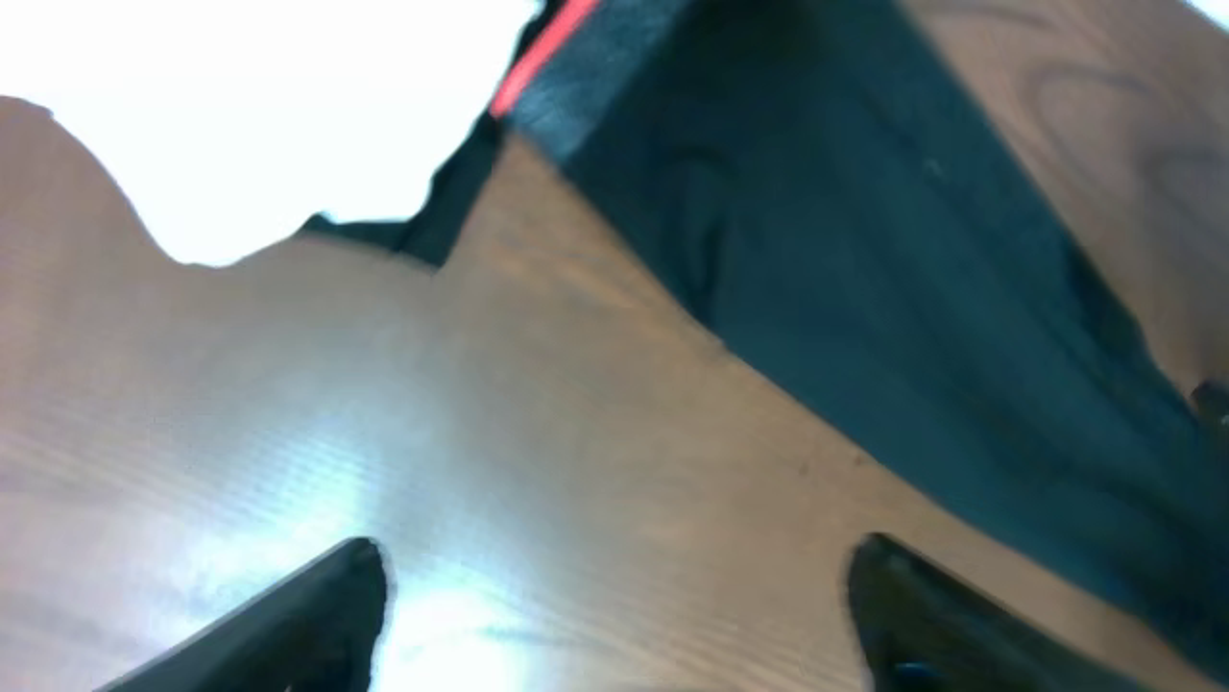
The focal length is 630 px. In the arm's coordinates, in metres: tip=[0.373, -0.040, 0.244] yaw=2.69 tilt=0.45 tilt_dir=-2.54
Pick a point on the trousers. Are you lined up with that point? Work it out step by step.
Trousers: at (922, 289)
Where the gripper would land: (511, 376)
Offset right in the image ≈ 0.252 m
Offset up in the image ≈ 0.051 m
Image right, in the arm's axes = (cos(yaw), sin(yaw)) = (cos(2.69), sin(2.69)) = (-0.900, 0.436)
Image up, in the arm's axes = (-sin(yaw), cos(yaw)) = (-0.436, -0.900)
Move = offset right * image right + offset up * image up = 0.252 * (-0.900, 0.436) + 0.051 * (-0.436, -0.900) = (-0.249, 0.064) m
New position = tip + move = (0.373, -0.040) + (-0.249, 0.064) = (0.124, 0.024) m
Length of the move = sqrt((-0.249)^2 + 0.064^2) = 0.257 m
Lined up (within 0.02 m)? 0.257 >= 0.02, so no
